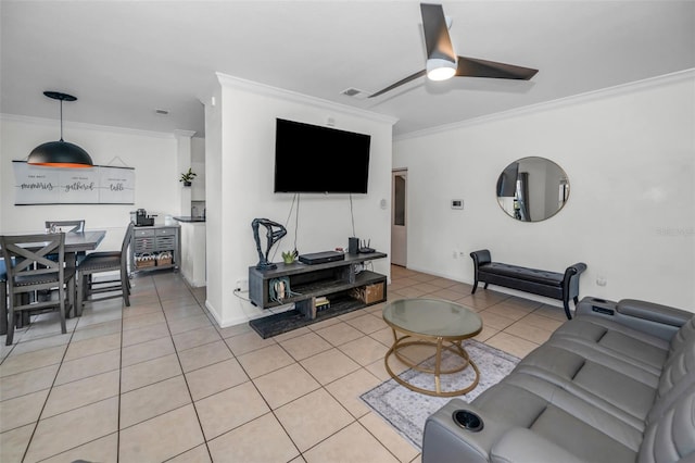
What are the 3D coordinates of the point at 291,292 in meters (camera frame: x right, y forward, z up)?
(-0.65, 3.43, -0.71)

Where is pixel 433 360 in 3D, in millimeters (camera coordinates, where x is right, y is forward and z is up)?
(777, 2678, -1158)

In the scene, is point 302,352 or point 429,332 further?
point 302,352

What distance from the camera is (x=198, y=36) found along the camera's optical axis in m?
2.39

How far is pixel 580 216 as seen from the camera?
383 cm

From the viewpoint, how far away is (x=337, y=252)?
388 cm

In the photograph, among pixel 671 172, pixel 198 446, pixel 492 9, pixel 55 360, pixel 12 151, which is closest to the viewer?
pixel 198 446

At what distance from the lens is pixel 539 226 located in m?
4.22

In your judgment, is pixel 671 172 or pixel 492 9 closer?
pixel 492 9

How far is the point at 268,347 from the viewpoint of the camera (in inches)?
114

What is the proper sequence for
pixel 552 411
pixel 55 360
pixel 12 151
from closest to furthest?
pixel 552 411 < pixel 55 360 < pixel 12 151

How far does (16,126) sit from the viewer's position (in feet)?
15.2

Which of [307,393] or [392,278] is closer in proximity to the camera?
[307,393]

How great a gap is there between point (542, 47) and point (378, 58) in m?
1.40

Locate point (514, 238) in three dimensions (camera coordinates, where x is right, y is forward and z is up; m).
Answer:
(2.52, 4.50, -0.11)

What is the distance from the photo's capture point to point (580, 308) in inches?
99.7

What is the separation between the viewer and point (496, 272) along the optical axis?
13.8ft

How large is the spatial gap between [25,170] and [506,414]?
6.97m

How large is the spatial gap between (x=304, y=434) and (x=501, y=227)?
4.09 metres

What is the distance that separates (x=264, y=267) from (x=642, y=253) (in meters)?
4.29

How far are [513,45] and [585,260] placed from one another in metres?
2.85

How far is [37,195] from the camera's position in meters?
4.82

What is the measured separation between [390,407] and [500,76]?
248cm
